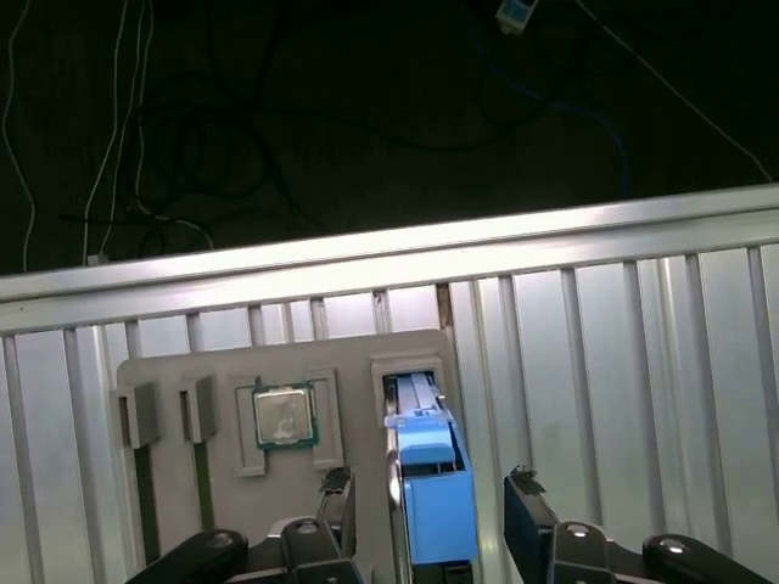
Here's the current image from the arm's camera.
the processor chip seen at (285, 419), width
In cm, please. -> 3.4 cm.
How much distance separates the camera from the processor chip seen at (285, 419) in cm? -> 28.4 cm.
